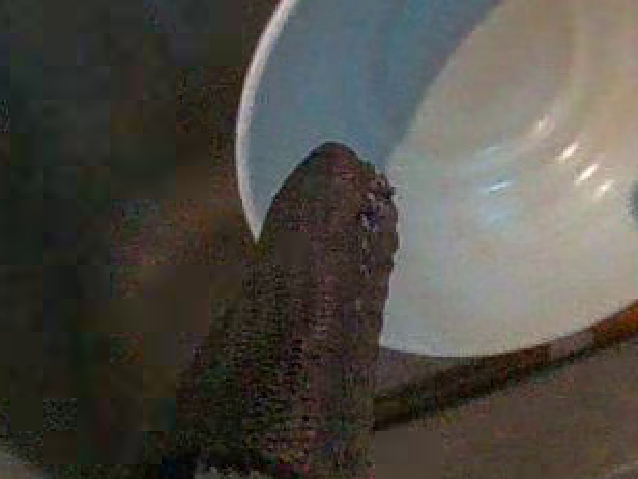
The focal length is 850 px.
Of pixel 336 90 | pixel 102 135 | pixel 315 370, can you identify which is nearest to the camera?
pixel 315 370

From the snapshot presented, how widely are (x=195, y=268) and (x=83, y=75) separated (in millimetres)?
108

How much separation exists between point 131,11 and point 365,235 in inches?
13.27

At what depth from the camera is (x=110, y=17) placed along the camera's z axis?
392 mm

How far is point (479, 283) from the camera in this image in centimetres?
27.9

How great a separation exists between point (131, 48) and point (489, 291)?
0.218 metres

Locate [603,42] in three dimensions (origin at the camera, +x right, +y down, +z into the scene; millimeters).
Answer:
(92, -64, 258)

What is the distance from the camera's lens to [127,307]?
39.8 centimetres

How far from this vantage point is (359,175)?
9.8 centimetres

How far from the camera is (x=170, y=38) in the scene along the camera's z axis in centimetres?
41.2

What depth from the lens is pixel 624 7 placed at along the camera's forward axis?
24.7 cm

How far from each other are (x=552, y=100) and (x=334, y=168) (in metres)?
0.195

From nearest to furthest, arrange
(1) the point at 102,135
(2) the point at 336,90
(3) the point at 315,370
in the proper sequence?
(3) the point at 315,370 → (2) the point at 336,90 → (1) the point at 102,135

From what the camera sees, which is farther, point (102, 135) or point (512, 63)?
point (102, 135)

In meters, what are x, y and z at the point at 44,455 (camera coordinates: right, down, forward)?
(-0.056, 0.044, 0.189)

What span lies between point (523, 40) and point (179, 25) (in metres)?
0.206

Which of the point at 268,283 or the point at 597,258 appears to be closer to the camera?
the point at 268,283

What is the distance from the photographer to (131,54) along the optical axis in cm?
40.2

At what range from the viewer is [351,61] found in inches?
9.62

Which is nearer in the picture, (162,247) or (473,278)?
(473,278)

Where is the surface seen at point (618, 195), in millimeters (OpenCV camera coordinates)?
(102, -14, 277)

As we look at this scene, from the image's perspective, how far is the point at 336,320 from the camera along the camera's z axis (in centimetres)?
7.4
